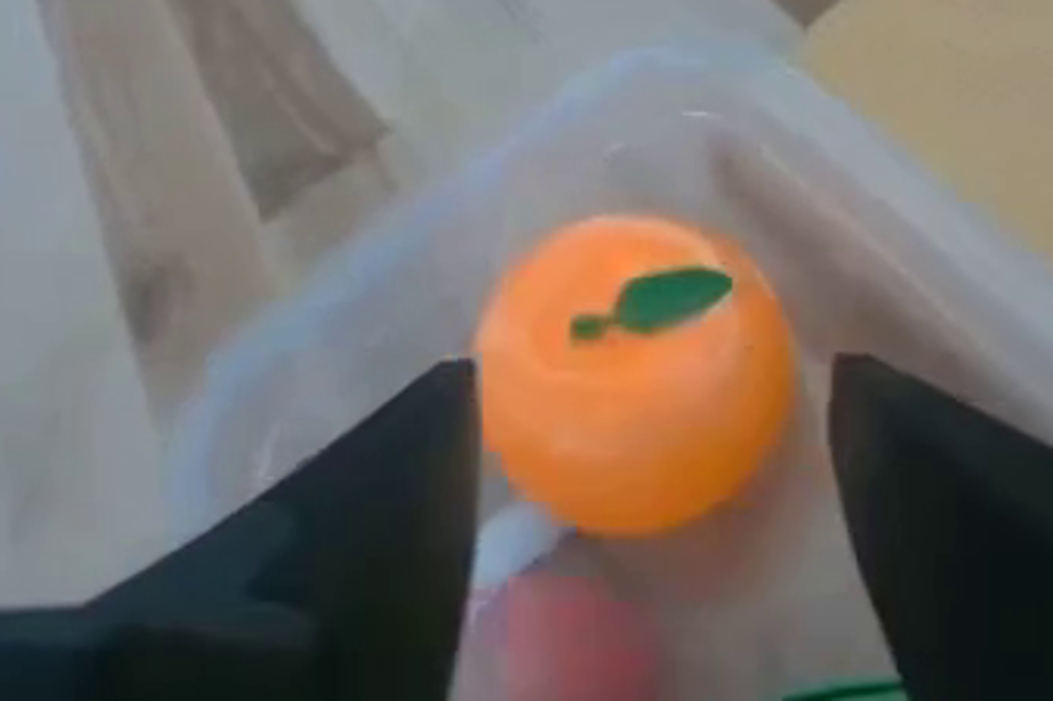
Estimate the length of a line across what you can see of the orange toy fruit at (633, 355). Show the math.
True span ≈ 4.9 cm
Edge pixels: (633, 216), (633, 534)
Span in the image = 534 - 216 = 318 px
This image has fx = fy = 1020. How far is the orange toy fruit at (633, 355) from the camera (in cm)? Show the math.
Depth = focal length × true span / span in the image = 1020 × 4.9 / 318 = 15.7 cm
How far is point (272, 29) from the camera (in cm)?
29.5
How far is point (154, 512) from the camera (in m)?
0.23
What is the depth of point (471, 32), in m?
0.26
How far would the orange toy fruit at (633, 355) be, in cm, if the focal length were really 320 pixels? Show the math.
Depth = focal length × true span / span in the image = 320 × 4.9 / 318 = 4.9 cm
